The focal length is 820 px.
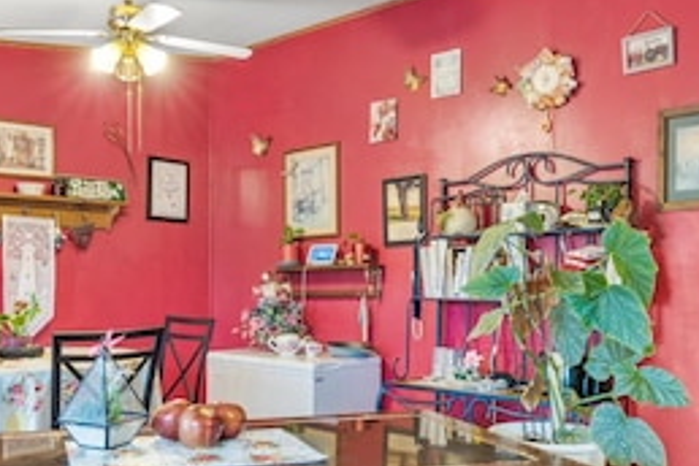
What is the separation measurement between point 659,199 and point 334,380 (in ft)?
5.53

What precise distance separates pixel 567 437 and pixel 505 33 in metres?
2.51

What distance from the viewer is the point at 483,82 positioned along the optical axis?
13.2 feet

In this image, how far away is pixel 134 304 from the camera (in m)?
4.92

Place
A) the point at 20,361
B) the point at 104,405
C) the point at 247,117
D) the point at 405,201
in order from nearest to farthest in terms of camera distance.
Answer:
the point at 104,405 < the point at 20,361 < the point at 405,201 < the point at 247,117

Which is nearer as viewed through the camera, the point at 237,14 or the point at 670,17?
the point at 670,17

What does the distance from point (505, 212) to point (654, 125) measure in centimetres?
70

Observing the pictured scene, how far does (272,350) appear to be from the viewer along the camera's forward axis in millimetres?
4550

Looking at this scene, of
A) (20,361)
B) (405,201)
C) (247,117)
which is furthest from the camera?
(247,117)

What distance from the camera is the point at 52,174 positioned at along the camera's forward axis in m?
4.61

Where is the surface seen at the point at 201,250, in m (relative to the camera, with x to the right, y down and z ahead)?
(-0.97, 0.12, 5.27)

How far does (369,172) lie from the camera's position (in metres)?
4.50

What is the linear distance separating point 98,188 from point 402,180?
178 centimetres

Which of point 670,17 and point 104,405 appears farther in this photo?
point 670,17

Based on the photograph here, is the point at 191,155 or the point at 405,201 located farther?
the point at 191,155

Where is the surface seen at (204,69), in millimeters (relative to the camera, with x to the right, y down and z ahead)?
(-951, -1045, 5310)

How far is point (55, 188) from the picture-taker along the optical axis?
15.1ft

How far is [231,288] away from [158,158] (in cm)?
93

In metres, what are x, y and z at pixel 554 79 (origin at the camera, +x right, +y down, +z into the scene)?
(0.86, -0.65, 3.71)

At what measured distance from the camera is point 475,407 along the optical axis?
12.5ft

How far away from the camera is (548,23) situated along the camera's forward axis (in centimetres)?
378

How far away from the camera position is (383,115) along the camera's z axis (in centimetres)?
444

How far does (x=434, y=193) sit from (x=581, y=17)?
1038 millimetres
